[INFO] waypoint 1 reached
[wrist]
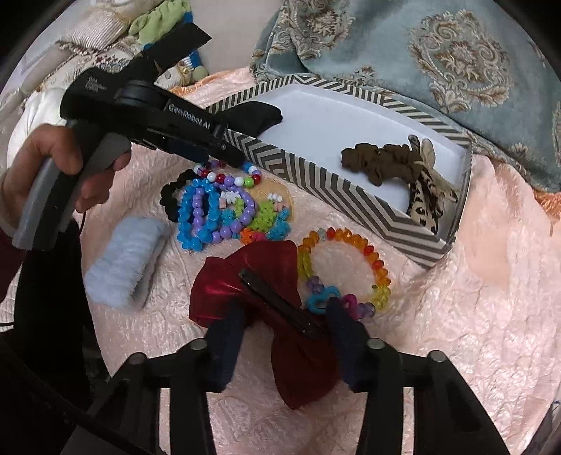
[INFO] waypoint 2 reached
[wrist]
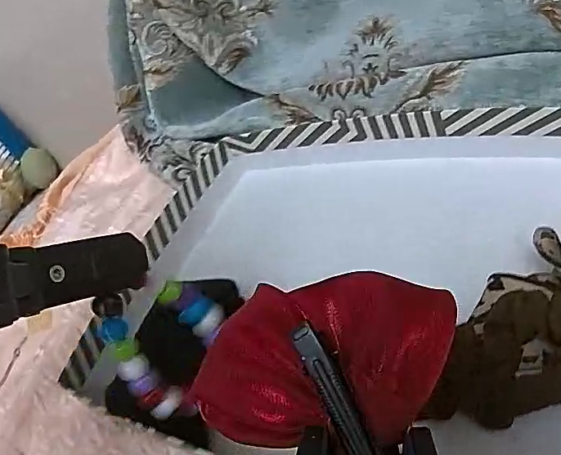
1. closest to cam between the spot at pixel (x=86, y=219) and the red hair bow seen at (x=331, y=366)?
The red hair bow seen at (x=331, y=366).
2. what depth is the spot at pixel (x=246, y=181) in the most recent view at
40.7 cm.
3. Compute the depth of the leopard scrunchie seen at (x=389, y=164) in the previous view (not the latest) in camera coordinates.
17.0 cm.
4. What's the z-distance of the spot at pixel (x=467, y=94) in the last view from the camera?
33.0 cm.
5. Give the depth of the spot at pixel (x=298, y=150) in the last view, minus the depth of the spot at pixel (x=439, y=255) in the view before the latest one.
25.2 cm.
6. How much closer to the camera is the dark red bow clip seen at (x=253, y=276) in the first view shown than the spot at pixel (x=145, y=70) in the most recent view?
37.7 cm.
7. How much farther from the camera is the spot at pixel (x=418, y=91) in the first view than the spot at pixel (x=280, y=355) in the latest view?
11.8 cm.
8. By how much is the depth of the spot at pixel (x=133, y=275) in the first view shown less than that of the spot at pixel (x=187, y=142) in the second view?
36.4 cm.
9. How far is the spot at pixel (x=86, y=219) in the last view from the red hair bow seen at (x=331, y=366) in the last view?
45.0 cm.
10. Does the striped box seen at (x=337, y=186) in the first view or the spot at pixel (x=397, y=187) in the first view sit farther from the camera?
The spot at pixel (x=397, y=187) in the first view.
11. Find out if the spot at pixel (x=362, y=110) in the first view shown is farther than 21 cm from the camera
Yes.
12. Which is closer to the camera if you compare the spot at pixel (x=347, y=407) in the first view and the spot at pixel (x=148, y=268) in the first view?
The spot at pixel (x=347, y=407) in the first view.
